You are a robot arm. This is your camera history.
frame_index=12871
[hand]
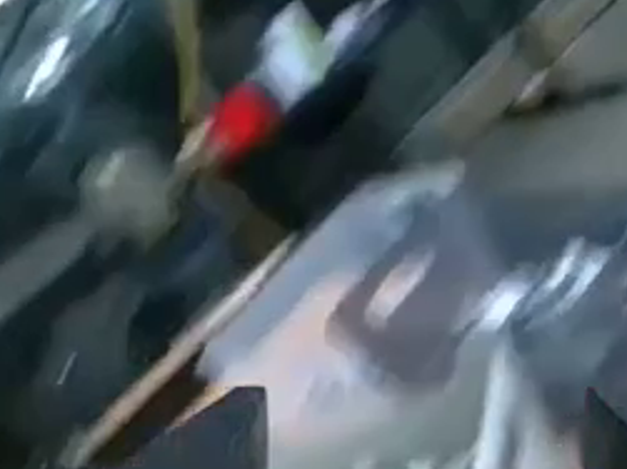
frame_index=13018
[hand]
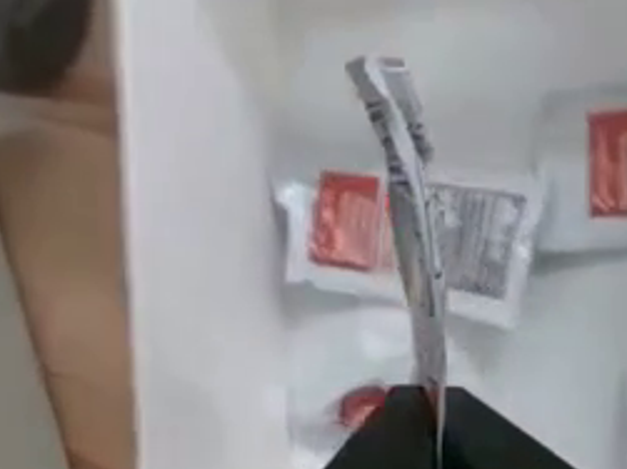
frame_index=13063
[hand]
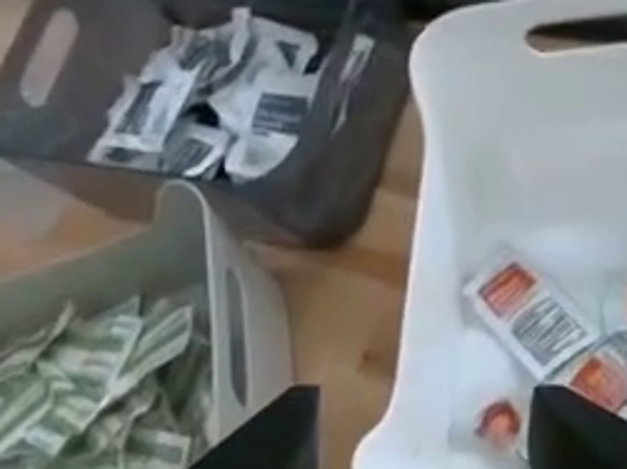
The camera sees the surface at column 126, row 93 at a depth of 1.6 ft.
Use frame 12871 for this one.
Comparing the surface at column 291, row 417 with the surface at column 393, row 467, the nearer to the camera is the surface at column 393, row 467.
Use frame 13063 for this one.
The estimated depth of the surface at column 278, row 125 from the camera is 1.4 ft.
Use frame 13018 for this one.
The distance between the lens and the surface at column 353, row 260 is 0.6 ft.
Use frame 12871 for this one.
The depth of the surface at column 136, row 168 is 11.3 ft.
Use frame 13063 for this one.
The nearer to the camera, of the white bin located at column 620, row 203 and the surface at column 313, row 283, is the white bin located at column 620, row 203.
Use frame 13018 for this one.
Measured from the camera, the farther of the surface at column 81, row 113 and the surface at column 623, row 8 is the surface at column 81, row 113.
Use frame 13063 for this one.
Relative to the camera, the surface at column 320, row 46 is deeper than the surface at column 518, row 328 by 0.3 ft.
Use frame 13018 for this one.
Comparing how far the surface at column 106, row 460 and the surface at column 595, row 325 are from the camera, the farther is the surface at column 106, row 460.
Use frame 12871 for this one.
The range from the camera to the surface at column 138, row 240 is 11.3 ft.
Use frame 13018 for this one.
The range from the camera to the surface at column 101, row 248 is 0.7 ft.
